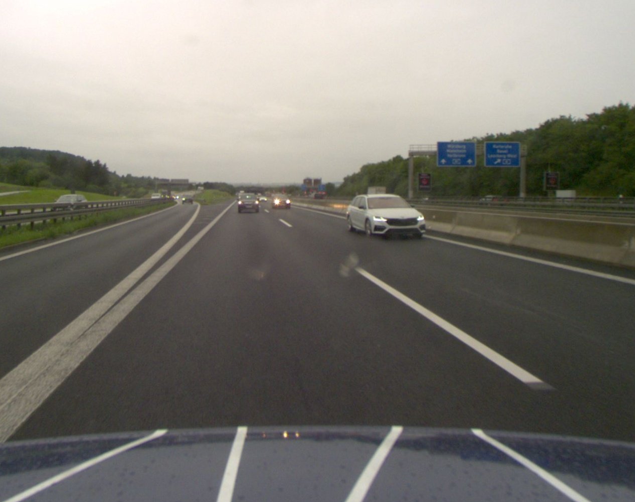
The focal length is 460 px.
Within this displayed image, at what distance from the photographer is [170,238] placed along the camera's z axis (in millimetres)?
16909

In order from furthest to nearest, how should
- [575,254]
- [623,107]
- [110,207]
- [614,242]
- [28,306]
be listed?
1. [623,107]
2. [110,207]
3. [575,254]
4. [614,242]
5. [28,306]

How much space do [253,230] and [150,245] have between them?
20.1ft

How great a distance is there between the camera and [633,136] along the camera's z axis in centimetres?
5942

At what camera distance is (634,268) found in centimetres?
947

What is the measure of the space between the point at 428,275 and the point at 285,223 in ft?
51.2

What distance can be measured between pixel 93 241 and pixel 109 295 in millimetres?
9840

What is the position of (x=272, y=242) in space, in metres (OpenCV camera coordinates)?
(-1.65, -0.31, 15.36)

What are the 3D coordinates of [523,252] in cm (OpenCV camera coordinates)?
(494, -5, 1253)

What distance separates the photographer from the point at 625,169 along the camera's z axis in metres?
57.2

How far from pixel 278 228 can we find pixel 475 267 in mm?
11946

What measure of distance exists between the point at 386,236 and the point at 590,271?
25.5 feet

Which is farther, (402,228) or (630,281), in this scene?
(402,228)

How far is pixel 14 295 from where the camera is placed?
734 centimetres

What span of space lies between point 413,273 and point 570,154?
68.7 m

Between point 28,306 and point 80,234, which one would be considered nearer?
point 28,306

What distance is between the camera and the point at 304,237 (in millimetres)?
17099

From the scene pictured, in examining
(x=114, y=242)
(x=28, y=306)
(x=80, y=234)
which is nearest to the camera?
(x=28, y=306)

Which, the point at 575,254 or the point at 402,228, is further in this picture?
the point at 402,228

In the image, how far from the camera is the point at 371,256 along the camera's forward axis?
12051 mm

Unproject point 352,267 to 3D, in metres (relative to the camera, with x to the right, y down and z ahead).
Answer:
(0.65, 0.32, 10.49)

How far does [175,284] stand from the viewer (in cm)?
842

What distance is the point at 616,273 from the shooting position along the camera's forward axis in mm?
9731
